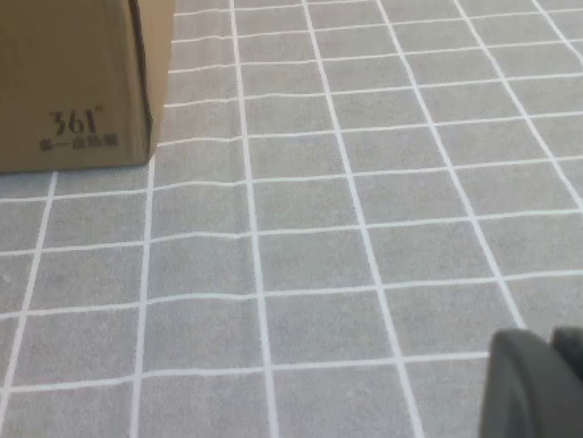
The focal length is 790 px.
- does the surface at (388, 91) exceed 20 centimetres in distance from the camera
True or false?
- True.
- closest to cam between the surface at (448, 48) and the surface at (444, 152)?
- The surface at (444, 152).
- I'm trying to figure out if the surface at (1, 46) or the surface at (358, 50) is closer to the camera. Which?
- The surface at (1, 46).
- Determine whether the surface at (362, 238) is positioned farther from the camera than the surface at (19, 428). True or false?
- True.
